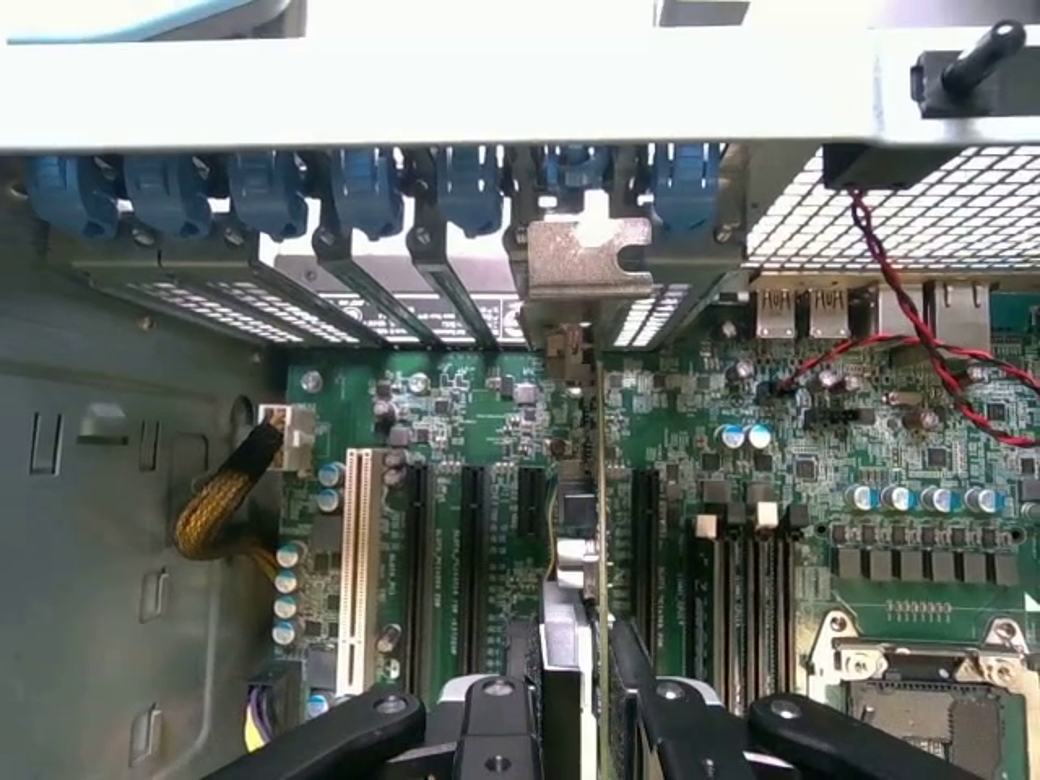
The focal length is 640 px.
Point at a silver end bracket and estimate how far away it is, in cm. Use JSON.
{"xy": [574, 270], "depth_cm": 13.1}
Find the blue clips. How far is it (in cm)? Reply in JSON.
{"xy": [472, 187], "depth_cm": 12.0}
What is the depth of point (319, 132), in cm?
9.2
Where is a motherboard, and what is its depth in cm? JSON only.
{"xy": [813, 457], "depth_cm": 22.9}
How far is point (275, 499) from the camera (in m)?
0.242
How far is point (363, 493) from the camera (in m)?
0.226
